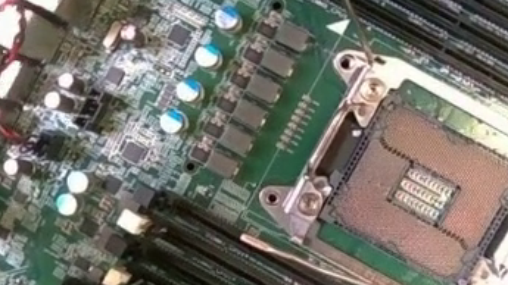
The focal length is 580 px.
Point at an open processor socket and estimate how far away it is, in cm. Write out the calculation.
Position in the image: (418, 191)
Endpoints: (395, 257), (468, 92)
Apparent size = sqrt((468 - 395)**2 + (257 - 92)**2) = 180 px
True size ~ 6.5 cm
Distance = focal length * true size / apparent size = 580 * 6.5 / 180 = 20.9 cm
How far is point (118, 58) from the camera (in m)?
0.215
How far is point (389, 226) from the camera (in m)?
0.211
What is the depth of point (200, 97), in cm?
21.1
